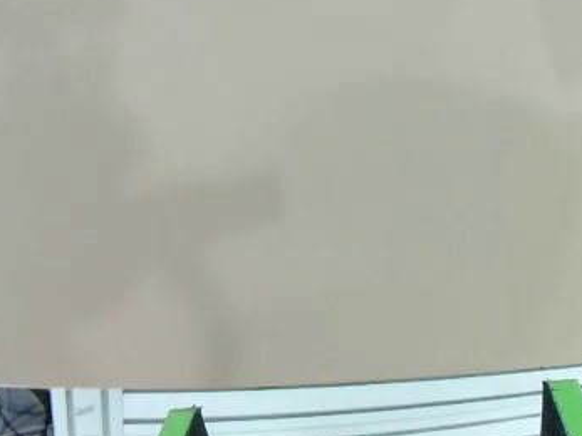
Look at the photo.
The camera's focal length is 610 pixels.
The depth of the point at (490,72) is 34.4 cm.
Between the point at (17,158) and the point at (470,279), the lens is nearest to the point at (17,158).
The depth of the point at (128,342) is 32.3 cm.
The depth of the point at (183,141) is 30.5 cm.
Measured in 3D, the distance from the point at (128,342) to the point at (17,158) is 11.6 cm.
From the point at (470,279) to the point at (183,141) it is 20.1 cm.
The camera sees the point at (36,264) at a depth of 29.8 cm.
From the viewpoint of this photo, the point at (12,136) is 28.0 cm away.
